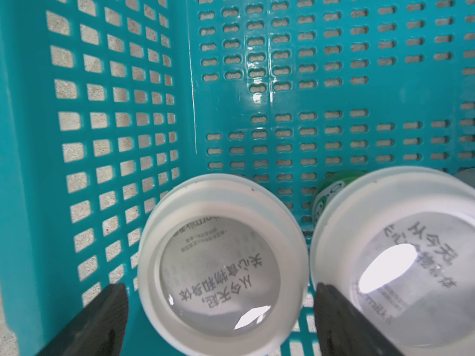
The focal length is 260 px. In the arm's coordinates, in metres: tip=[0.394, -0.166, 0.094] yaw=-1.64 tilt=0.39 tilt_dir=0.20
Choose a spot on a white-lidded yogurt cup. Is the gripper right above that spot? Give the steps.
White-lidded yogurt cup: pixel (222, 271)
Where the gripper would land: (225, 272)
Offset right in the picture: about -0.001 m
Offset up in the picture: about 0.000 m
Picture right, in the arm's axes = (cos(yaw), sin(yaw)) = (cos(-1.64), sin(-1.64)) = (-0.069, -0.998)
Picture up, in the arm's axes = (-sin(yaw), cos(yaw)) = (0.998, -0.069)
Move = offset right * picture right + offset up * picture up = -0.001 * (-0.069, -0.998) + 0.000 * (0.998, -0.069) = (0.000, 0.001) m
Target = tip + move = (0.394, -0.166) + (0.000, 0.001) = (0.394, -0.165) m
Distance to move = sqrt(0.000^2 + 0.001^2) = 0.001 m
Lined up (within 0.02 m)? 0.001 < 0.02, so yes
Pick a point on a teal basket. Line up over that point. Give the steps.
Teal basket: pixel (281, 46)
Where the gripper would land: (225, 272)
Offset right in the picture: about 0.029 m
Offset up in the picture: about 0.101 m
Picture right, in the arm's axes = (cos(yaw), sin(yaw)) = (cos(-1.64), sin(-1.64)) = (-0.069, -0.998)
Picture up, in the arm's axes = (-sin(yaw), cos(yaw)) = (0.998, -0.069)
Move = offset right * picture right + offset up * picture up = 0.029 * (-0.069, -0.998) + 0.101 * (0.998, -0.069) = (0.099, -0.036) m
Target = tip + move = (0.394, -0.166) + (0.099, -0.036) = (0.493, -0.202) m
Distance to move = sqrt(0.099^2 + (-0.036)^2) = 0.105 m
Lined up before moving (within 0.02 m)? 0.105 >= 0.02, so no
